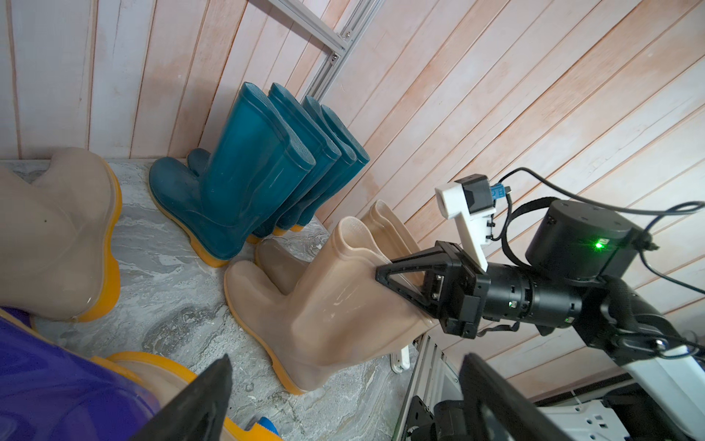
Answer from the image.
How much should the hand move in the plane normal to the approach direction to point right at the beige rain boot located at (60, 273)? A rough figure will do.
Left: 28 centimeters, down: 6 centimeters
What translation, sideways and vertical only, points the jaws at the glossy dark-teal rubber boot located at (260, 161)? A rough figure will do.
Left: 13 centimeters, up: 0 centimeters
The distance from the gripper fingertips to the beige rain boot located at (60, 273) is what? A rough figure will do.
32 centimeters
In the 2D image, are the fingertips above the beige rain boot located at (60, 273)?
No
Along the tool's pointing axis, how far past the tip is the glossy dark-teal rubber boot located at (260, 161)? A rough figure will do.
31 centimeters
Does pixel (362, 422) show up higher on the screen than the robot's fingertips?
No
